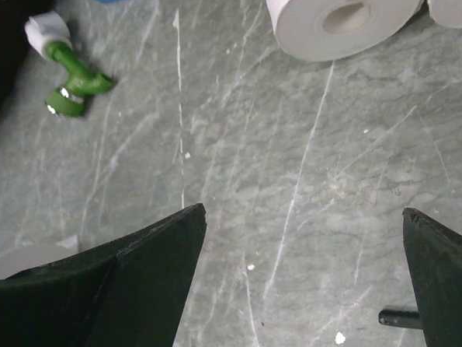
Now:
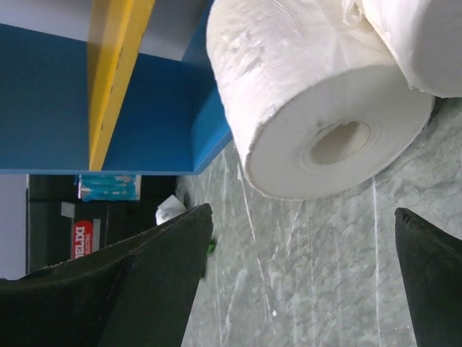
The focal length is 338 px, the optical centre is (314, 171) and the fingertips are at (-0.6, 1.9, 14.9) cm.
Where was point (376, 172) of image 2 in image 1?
[339, 57]
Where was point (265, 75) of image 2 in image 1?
out of view
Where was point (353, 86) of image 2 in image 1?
out of view
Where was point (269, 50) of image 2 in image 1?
out of view
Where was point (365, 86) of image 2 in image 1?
out of view
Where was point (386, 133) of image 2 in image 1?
[372, 27]
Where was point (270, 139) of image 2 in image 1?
out of view
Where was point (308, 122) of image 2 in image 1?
out of view
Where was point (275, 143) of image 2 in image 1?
out of view
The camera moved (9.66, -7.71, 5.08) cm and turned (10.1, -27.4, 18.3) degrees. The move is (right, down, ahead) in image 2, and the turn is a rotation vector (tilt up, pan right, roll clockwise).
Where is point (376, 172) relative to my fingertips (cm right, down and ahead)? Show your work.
Same point in image 1: (339, 57)
Lens distortion: small
Corrected for the turn = (339, 57) rotated by (-10.1, 27.4, -18.3) degrees = (479, 80)
Disparity in x = 479 - 376 = 103 px
Pixels from centre = 479 - 314 = 165 px
Depth = (focal length * move right - pixels from centre * move ahead) / disparity = (338 * 9.66 - 165 * 5.08) / 103 = (3265.08 - 838.2) / 103 = 2426.88 / 103 = 23.6 cm
Right of the camera = (x - centre x) * depth / focal length = (376 - 314) * 23.6 / 338 = 4.3 cm
Down from the camera = (y - centre y) * depth / focal length = (172 - 171) * 23.6 / 338 = 0.1 cm
Offset = (right, down, depth) - fingertips = (4.3, 0.1, 23.6) - (-0.6, 1.9, 14.9) = (4.9, -1.8, 8.7) cm
Between the fingers? no
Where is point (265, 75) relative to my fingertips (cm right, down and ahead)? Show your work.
Same point in image 1: out of view, so can't triangulate
Estimated depth ≈ 15.3 cm
Right of the camera = (x - centre x) * depth / focal length = (265 - 314) * 15.3 / 338 = -2.2 cm
Down from the camera = (y - centre y) * depth / focal length = (75 - 171) * 15.3 / 338 = -4.3 cm
Offset = (right, down, depth) - fingertips = (-2.2, -4.3, 15.3) - (-0.6, 1.9, 14.9) = (-1.6, -6.2, 0.4) cm
Between the fingers? no
